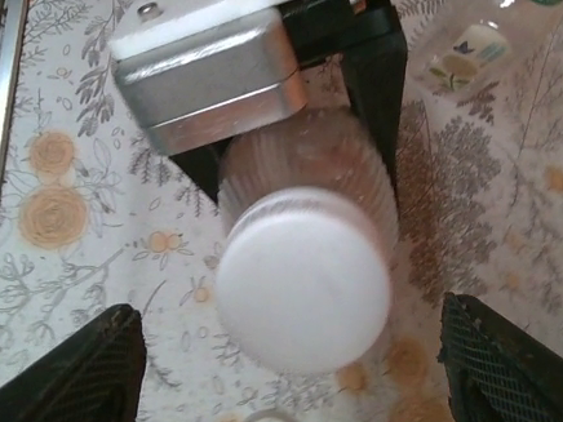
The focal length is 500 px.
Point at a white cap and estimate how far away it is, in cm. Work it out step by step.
Location: (302, 281)
Edges: (303, 187), (303, 373)
Apparent span = 373 - 187 = 186 px
Physical span ≈ 4.6 cm
Distance from the camera = focal length · physical span / apparent span = 500 · 4.6 / 186 = 12.4 cm
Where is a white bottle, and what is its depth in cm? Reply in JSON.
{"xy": [504, 10], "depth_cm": 29.6}
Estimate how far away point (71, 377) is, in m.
0.065
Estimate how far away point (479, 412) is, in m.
0.080
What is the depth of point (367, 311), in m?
0.117
